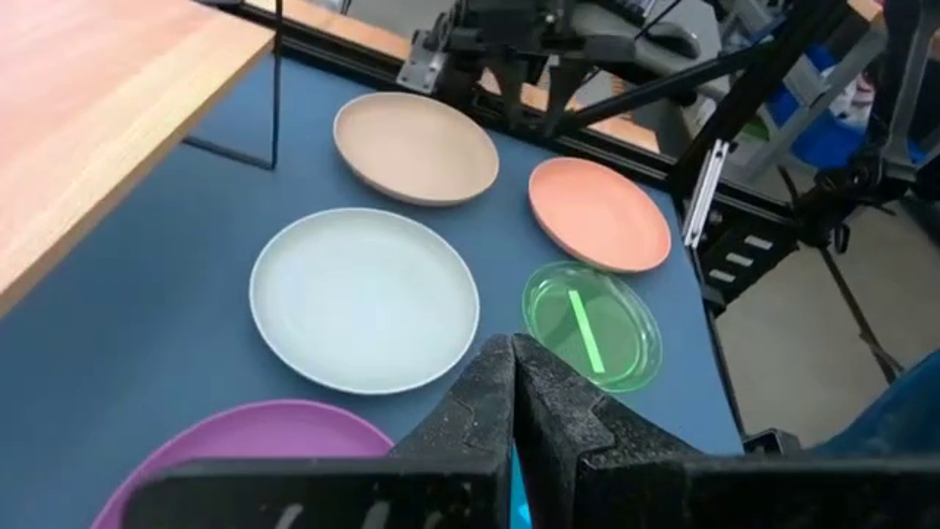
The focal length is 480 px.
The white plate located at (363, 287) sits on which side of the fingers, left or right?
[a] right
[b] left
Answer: [b]
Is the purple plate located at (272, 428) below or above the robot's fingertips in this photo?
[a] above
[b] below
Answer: [b]
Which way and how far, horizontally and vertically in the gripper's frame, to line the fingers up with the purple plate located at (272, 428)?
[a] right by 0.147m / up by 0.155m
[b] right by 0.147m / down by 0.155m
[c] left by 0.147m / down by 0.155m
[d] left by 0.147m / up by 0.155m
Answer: [c]
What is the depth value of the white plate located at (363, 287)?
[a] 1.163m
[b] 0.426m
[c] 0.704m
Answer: [b]
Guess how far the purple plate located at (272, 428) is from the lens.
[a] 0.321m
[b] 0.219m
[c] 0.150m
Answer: [a]
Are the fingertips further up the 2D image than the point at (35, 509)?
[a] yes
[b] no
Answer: [a]
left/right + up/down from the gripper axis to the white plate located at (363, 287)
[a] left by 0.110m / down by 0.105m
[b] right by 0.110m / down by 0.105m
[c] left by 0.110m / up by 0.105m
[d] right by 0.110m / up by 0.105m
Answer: [a]
